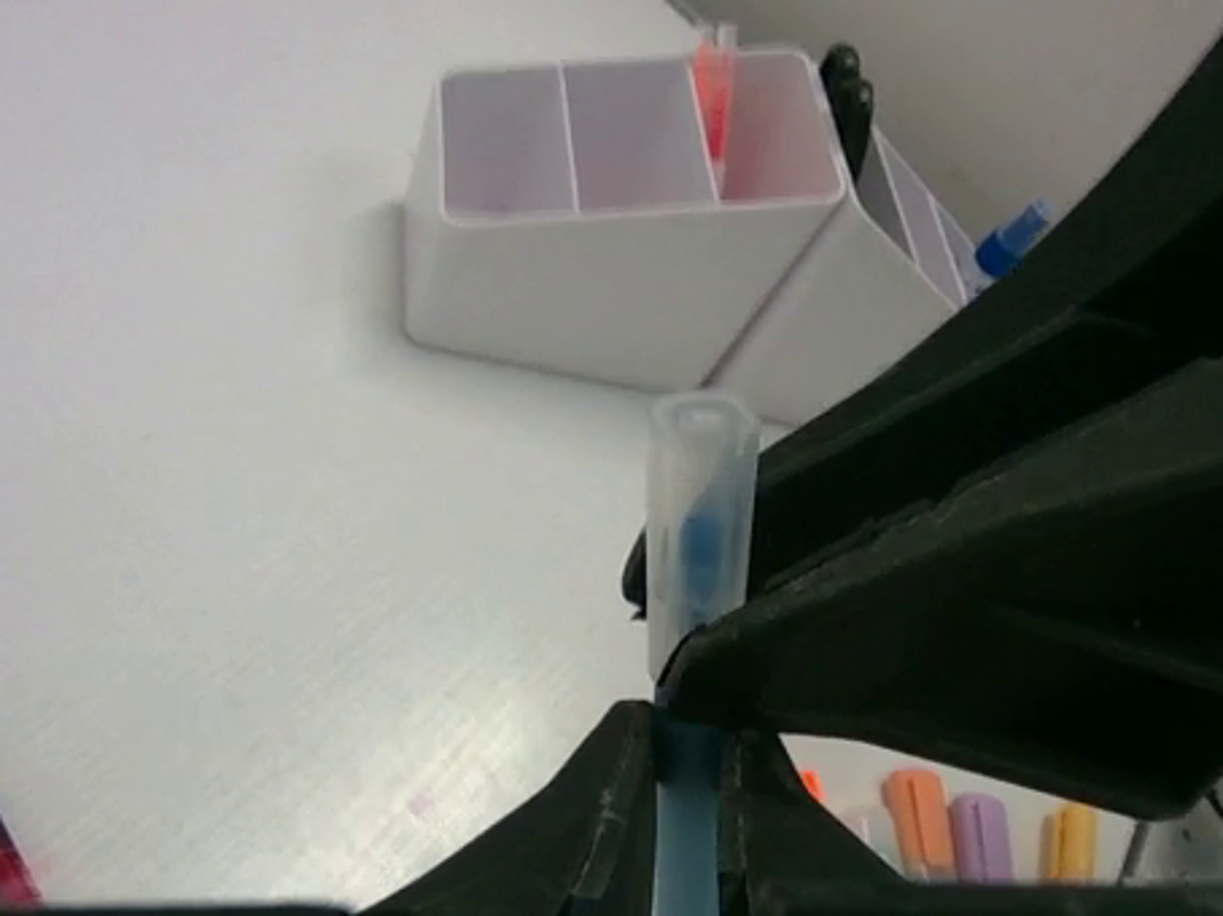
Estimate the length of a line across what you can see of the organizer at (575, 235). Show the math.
True size ≈ 13.6 cm
Edges: (627, 60), (627, 383)
Size in the image = 383 - 60 = 323 px
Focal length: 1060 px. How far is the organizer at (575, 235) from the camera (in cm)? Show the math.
Depth = focal length · true size / size in the image = 1060 · 13.6 / 323 = 44.6 cm
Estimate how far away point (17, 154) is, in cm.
40.6
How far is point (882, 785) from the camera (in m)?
0.449
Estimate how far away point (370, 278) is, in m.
0.457
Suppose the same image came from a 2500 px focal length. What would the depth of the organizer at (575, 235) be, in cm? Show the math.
Depth = focal length · true size / size in the image = 2500 · 13.6 / 323 = 105.3 cm
